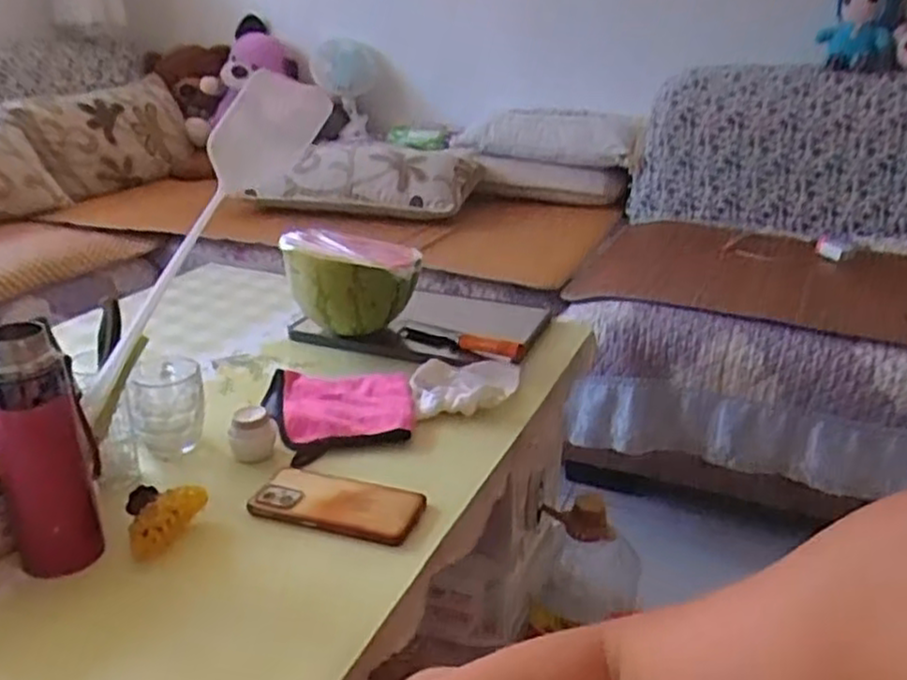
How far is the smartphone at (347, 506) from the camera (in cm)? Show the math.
Edge pixels: (259, 488), (417, 523)
True size parallel to the image plane ≈ 15.9 cm
Size in the image = √((417 − 259)² + (523 − 488)²) = 162 px
Focal length ≈ 750 px
Depth = focal length × true size ÷ size in the image = 750 × 15.9 ÷ 162 = 73.6 cm
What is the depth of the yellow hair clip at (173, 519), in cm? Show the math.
Edge pixels: (132, 555), (205, 489)
True size parallel to the image plane ≈ 9.2 cm
Size in the image = √((205 − 132)² + (555 − 489)²) = 98 px
Depth = focal length × true size ÷ size in the image = 750 × 9.2 ÷ 98 = 70.4 cm
